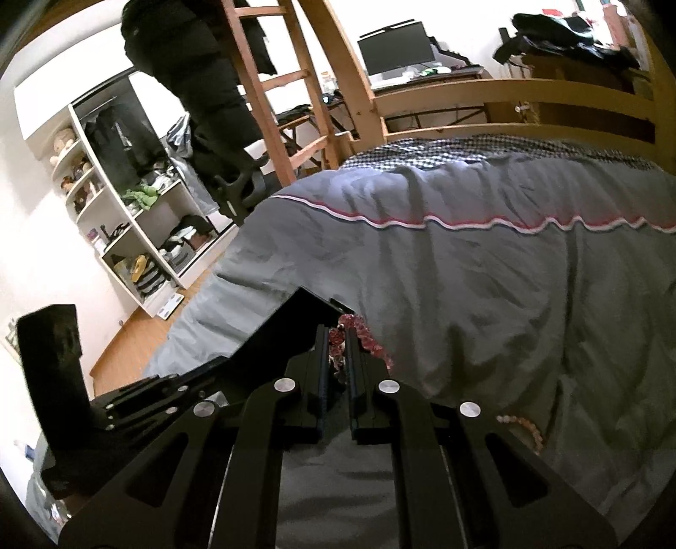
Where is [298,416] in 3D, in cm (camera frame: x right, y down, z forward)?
(-1.1, 4.2, 6.8)

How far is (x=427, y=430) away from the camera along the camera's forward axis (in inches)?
2.21

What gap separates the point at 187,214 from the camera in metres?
2.259

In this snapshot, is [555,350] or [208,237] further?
[208,237]

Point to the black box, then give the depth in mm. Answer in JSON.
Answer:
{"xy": [270, 334], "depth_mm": 328}

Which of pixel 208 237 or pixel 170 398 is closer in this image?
pixel 170 398

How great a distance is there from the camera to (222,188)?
54.93 inches

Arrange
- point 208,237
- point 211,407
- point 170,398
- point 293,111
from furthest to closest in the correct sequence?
point 208,237 → point 293,111 → point 170,398 → point 211,407

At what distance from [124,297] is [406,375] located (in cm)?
268.9

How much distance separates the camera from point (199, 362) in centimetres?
36.0

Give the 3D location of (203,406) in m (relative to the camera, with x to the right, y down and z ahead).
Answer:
(-0.041, 0.041, 0.065)

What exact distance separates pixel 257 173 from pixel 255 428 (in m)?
1.555

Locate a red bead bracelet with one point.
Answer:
(359,334)

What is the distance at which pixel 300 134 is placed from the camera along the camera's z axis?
2164mm

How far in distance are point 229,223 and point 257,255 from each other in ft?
6.799

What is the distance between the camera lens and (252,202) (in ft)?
4.825

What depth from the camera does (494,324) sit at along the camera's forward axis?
0.245m

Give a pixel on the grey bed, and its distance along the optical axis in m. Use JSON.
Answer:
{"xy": [486, 287], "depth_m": 0.279}

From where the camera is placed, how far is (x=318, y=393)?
0.256 ft

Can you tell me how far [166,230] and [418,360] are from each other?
8.673 ft
